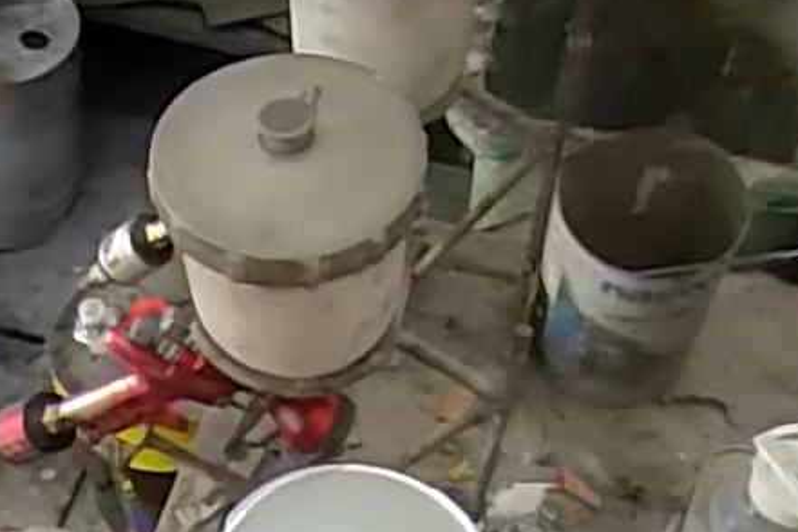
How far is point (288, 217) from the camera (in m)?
0.43
